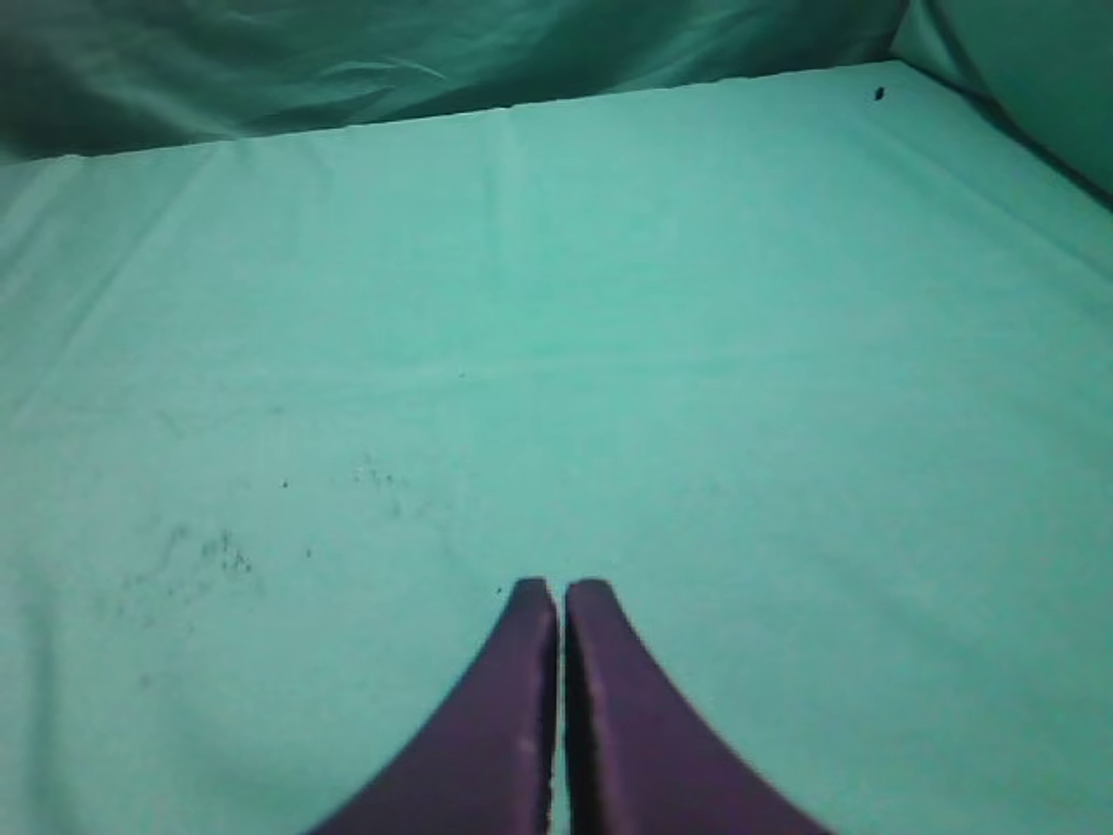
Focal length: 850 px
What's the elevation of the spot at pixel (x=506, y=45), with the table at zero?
3.2 cm
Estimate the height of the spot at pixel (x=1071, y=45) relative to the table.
5.7 cm
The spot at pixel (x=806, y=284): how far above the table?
0.0 cm
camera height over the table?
22.6 cm
